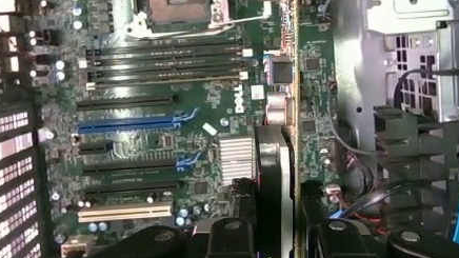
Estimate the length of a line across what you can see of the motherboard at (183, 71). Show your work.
Physical span ≈ 28.4 cm
Opposite edges: (30, 83), (333, 60)
Span in the image = √((333 - 30)² + (83 - 60)²) = 304 px
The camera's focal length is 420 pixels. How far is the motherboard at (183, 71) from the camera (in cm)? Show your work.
Depth = focal length · physical span / span in the image = 420 · 28.4 / 304 = 39.2 cm
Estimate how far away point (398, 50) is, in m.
0.40
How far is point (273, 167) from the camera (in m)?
0.14
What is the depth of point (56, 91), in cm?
38.6
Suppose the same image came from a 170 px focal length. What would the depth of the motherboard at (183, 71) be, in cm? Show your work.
Depth = focal length · physical span / span in the image = 170 · 28.4 / 304 = 15.9 cm
